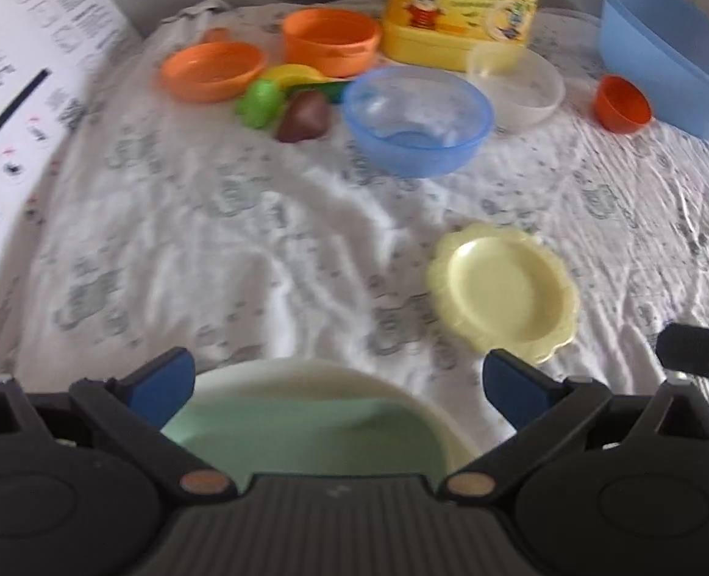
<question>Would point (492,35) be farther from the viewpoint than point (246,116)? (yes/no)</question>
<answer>yes</answer>
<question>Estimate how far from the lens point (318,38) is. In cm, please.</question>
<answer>40.7 centimeters</answer>
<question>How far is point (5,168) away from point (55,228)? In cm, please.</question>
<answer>9.1 centimeters</answer>
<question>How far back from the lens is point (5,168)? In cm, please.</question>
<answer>27.8 centimeters</answer>
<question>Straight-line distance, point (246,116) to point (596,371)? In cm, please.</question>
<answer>30.5 centimeters</answer>
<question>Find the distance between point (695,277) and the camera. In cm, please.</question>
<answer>29.0 centimeters</answer>
